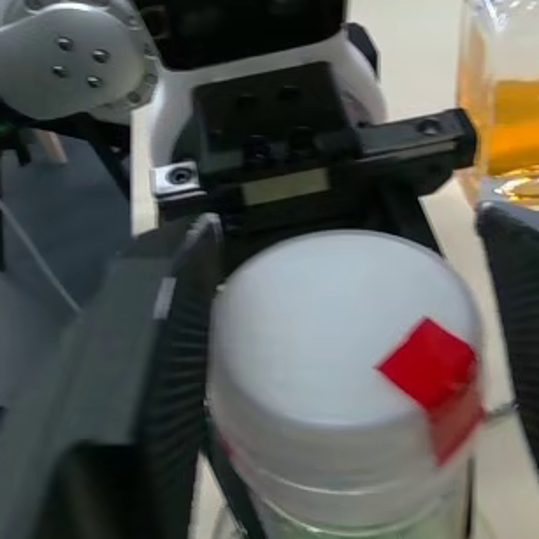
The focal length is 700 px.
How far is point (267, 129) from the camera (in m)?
0.153
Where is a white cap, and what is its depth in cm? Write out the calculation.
Position in the image: (348, 334)
Edge pixels: (345, 230), (345, 525)
Size in the image = 525 - 230 = 295 px
Physical size ≈ 4.0 cm
Depth = focal length · physical size / size in the image = 700 · 4.0 / 295 = 9.5 cm
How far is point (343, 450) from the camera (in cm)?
8.3
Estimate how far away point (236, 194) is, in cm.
15.1
